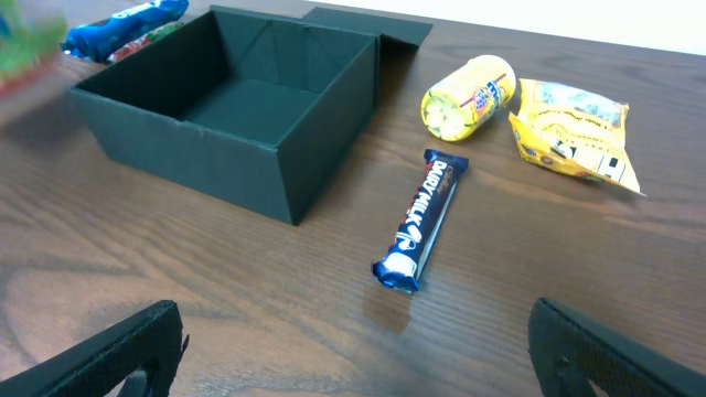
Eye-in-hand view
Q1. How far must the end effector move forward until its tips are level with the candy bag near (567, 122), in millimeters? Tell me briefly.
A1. 231mm from the fingertips.

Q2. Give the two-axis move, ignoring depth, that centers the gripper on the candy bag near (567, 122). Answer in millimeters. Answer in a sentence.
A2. Translate 184mm to the right and 3mm up.

